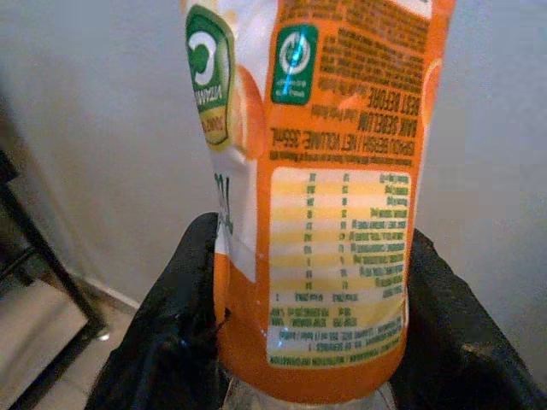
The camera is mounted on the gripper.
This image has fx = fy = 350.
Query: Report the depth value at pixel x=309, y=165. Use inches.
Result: Its depth is about 2.2 inches.
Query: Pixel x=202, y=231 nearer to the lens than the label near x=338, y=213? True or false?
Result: False.
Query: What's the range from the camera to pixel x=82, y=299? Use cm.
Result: The depth is 77.8 centimeters.
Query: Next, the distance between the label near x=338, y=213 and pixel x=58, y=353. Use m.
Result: Roughly 0.931 meters.
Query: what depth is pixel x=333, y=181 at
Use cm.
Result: I'd say 5.7 centimeters.
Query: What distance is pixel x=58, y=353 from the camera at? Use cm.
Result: Somewhere near 77.6 centimeters.
